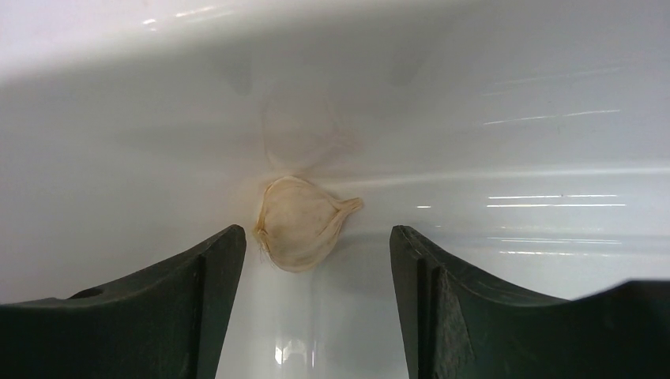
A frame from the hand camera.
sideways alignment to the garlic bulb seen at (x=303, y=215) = 0.8 cm to the left
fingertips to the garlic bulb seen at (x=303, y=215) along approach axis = 2.8 cm
